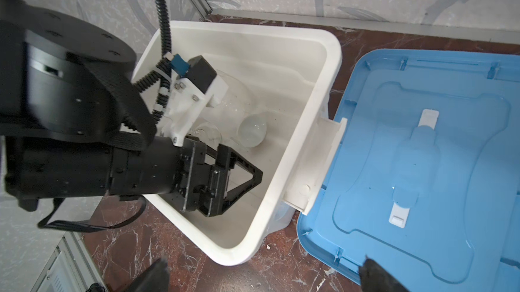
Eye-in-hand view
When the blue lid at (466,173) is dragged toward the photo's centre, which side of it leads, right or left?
left

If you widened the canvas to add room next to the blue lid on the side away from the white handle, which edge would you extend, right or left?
right

